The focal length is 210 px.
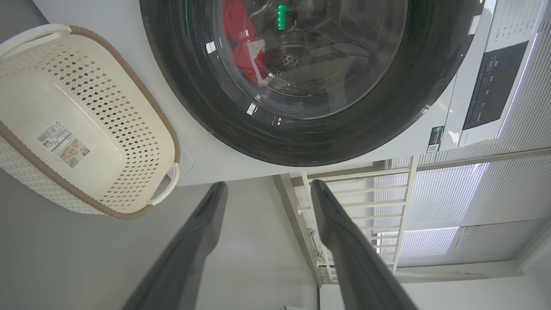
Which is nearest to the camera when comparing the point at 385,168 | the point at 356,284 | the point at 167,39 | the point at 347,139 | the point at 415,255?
the point at 356,284

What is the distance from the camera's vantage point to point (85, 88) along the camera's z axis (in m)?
0.390

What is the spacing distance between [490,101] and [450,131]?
81 mm

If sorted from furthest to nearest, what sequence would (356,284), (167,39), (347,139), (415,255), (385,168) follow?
(415,255) → (385,168) → (347,139) → (167,39) → (356,284)

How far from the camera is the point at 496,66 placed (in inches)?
13.03

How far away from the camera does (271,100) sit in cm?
43.3

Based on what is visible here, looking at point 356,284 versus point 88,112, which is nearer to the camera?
point 356,284

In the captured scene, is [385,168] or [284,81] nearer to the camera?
[284,81]

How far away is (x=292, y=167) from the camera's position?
1.655ft

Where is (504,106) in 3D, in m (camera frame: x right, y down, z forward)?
(0.436, -0.113, 0.380)

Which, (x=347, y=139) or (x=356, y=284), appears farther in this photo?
(x=347, y=139)

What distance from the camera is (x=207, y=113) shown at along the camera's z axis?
0.388 meters

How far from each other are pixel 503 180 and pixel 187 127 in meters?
2.494

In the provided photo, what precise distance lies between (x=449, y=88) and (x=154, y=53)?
1.649 ft

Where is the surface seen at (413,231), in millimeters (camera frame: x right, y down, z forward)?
(1508, 734, 2296)

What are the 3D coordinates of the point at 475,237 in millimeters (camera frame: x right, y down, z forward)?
(2204, 796, 2236)

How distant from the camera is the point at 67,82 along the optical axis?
14.70 inches

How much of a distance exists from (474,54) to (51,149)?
2.408ft

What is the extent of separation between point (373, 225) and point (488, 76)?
199.2cm

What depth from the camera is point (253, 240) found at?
1.142 metres

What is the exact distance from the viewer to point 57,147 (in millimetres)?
363

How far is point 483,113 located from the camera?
38.6 centimetres

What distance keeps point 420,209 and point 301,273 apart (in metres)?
1.318
